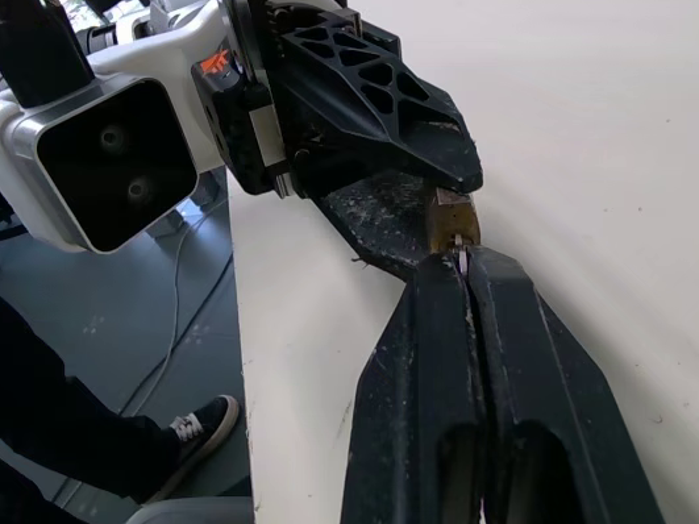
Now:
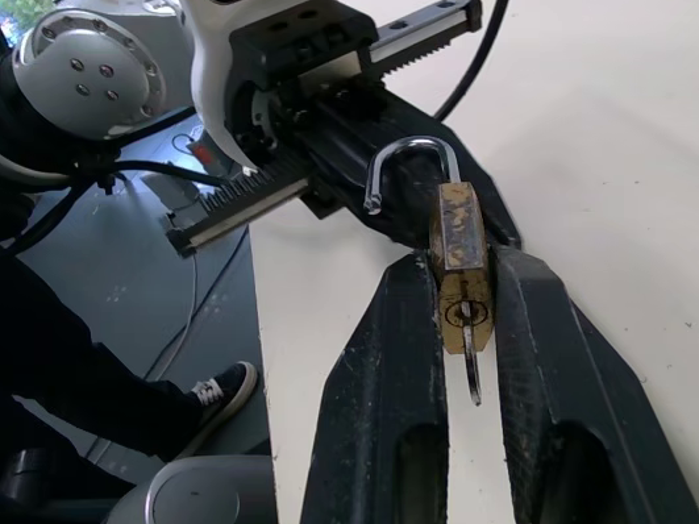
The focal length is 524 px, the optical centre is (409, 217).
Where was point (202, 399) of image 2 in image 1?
[180, 435]
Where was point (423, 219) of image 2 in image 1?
moved
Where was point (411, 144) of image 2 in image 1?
moved
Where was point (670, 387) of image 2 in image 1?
[681, 424]
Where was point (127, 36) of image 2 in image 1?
moved
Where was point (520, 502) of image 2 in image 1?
on the gripper
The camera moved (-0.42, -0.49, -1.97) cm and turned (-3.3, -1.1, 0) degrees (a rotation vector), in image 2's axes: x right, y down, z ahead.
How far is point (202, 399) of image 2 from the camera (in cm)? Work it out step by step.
Match in image 1: (180, 435)
Lens distortion: small
Without the rotation = (180, 435) rotated by (3.3, 1.1, 0) degrees = (197, 399)
Parallax in x = 197 - 202 = -5 px, too small to triangulate
Depth by eye ≈ 104.0 cm
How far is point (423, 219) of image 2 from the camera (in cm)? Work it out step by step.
Match in image 1: it moved, so can't triangulate
Depth by eye ≈ 12.1 cm
